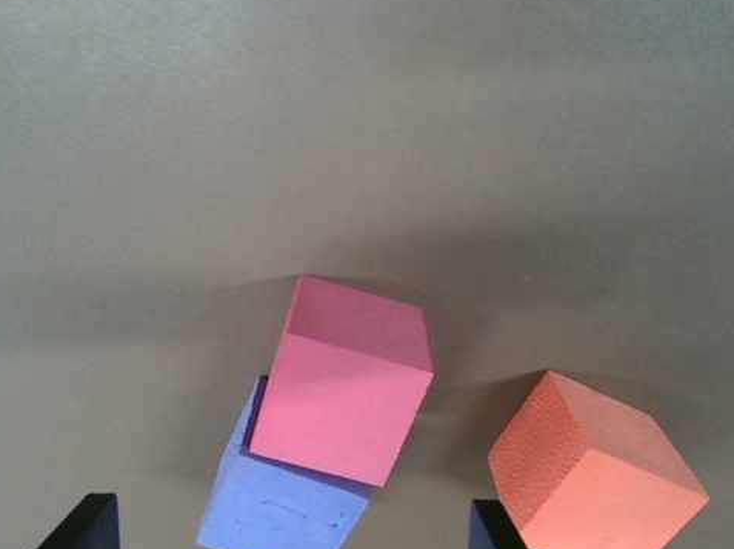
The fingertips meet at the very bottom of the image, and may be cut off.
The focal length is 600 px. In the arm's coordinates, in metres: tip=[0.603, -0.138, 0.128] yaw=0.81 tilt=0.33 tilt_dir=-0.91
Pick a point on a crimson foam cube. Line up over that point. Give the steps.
Crimson foam cube: at (353, 372)
Spot straight below the gripper: (315, 384)
Error right in the image ≈ 0.014 m
Error up in the image ≈ 0.005 m
Image right, in the arm's axes = (cos(yaw), sin(yaw)) = (cos(0.81), sin(0.81)) = (0.689, 0.724)
Image up, in the arm's axes = (-sin(yaw), cos(yaw)) = (-0.724, 0.689)
Move = error right × image right + error up × image up = 0.014 × (0.689, 0.724) + 0.005 × (-0.724, 0.689) = (0.006, 0.014) m
Goal = tip + move = (0.603, -0.138) + (0.006, 0.014) = (0.609, -0.124) m
Length of the move = √(0.006² + 0.014²) = 0.015 m
Lined up before the move (within 0.02 m)? 0.015 < 0.02, so yes
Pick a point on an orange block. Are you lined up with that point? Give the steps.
Orange block: at (599, 489)
Spot straight below the gripper: (315, 384)
Error right in the image ≈ 0.118 m
Error up in the image ≈ -0.052 m
Image right, in the arm's axes = (cos(yaw), sin(yaw)) = (cos(0.81), sin(0.81)) = (0.689, 0.724)
Image up, in the arm's axes = (-sin(yaw), cos(yaw)) = (-0.724, 0.689)
Move = error right × image right + error up × image up = 0.118 × (0.689, 0.724) + (-0.052) × (-0.724, 0.689) = (0.119, 0.050) m
Goal = tip + move = (0.603, -0.138) + (0.119, 0.050) = (0.722, -0.088) m
Length of the move = √(0.119² + 0.050²) = 0.129 m
Lined up (within 0.02 m)? 0.129 ≥ 0.02, so no
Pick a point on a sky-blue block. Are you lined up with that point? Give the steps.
Sky-blue block: at (277, 515)
Spot straight below the gripper: (315, 384)
Error right in the image ≈ -0.019 m
Error up in the image ≈ -0.070 m
Image right, in the arm's axes = (cos(yaw), sin(yaw)) = (cos(0.81), sin(0.81)) = (0.689, 0.724)
Image up, in the arm's axes = (-sin(yaw), cos(yaw)) = (-0.724, 0.689)
Move = error right × image right + error up × image up = -0.019 × (0.689, 0.724) + (-0.070) × (-0.724, 0.689) = (0.038, -0.062) m
Goal = tip + move = (0.603, -0.138) + (0.038, -0.062) = (0.641, -0.200) m
Length of the move = √(0.038² + (-0.062)²) = 0.073 m
Lined up (within 0.02 m)? 0.073 ≥ 0.02, so no
